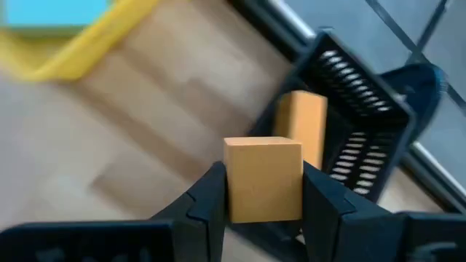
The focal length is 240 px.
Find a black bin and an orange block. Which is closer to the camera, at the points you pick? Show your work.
Black bin: pixel (371, 120), depth ≈ 21.5 cm
Orange block: pixel (263, 159), depth ≈ 8.8 cm
Depths: 8.8 < 21.5
Closer to the camera: orange block
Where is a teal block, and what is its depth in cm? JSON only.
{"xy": [42, 17], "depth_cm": 14.5}
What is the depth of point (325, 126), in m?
0.23
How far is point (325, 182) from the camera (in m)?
0.08
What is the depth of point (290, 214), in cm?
8.9
